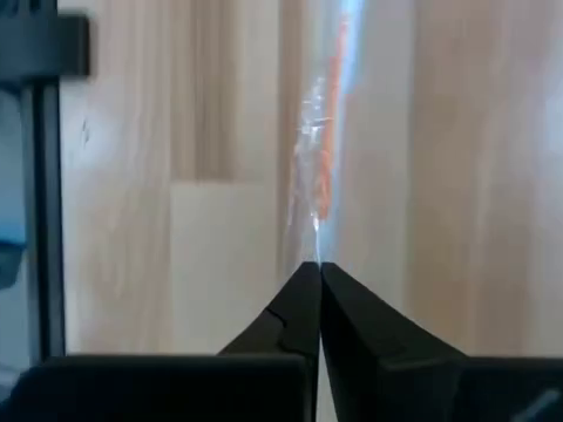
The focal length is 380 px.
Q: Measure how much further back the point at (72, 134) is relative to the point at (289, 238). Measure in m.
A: 0.025m
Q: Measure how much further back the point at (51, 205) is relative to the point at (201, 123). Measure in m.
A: 0.022m
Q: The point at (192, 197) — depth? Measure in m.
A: 0.146m
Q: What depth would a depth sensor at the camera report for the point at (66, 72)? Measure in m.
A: 0.153m
